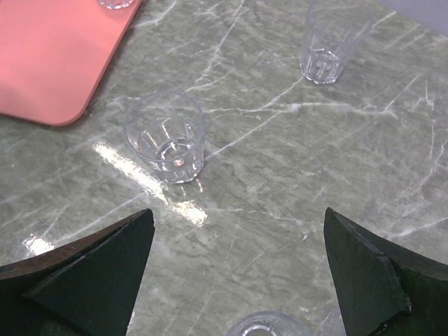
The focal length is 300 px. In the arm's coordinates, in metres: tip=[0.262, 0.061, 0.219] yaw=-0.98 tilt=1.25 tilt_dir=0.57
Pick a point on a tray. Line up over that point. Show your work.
Tray: pixel (45, 60)
Where the gripper would land: (236, 263)
Gap right in the picture ≈ -0.285 m
Gap up in the picture ≈ 0.283 m
Picture right, in the arm's axes = (cos(yaw), sin(yaw)) = (cos(-0.98), sin(-0.98)) = (0.557, -0.830)
Picture up, in the arm's axes = (-sin(yaw), cos(yaw)) = (0.830, 0.557)
Move = gap right * picture right + gap up * picture up = -0.285 * (0.557, -0.830) + 0.283 * (0.830, 0.557) = (0.076, 0.394) m
Goal = tip + move = (0.262, 0.061) + (0.076, 0.394) = (0.338, 0.455) m
Length of the move = sqrt(0.076^2 + 0.394^2) = 0.401 m
Lined up already (within 0.02 m)? 0.401 >= 0.02, so no
